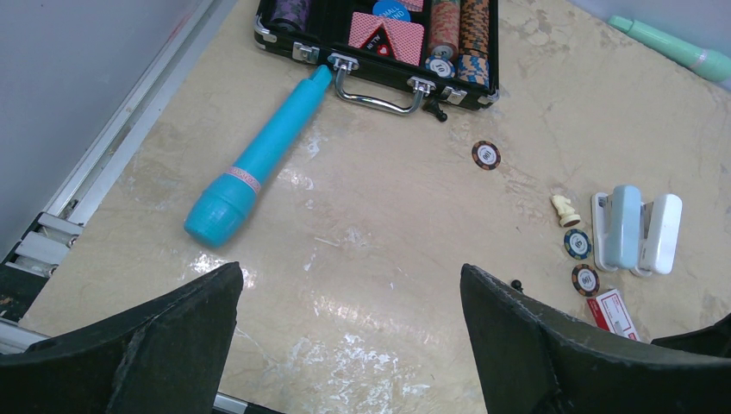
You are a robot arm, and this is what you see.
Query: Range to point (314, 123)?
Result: 0.417 meters.
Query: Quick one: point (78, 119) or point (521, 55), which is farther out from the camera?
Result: That would be point (521, 55).
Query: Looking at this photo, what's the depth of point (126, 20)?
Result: Close to 0.361 meters.
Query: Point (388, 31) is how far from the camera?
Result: Its depth is about 0.451 meters.
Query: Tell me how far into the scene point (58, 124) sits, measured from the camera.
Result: Around 0.331 meters.
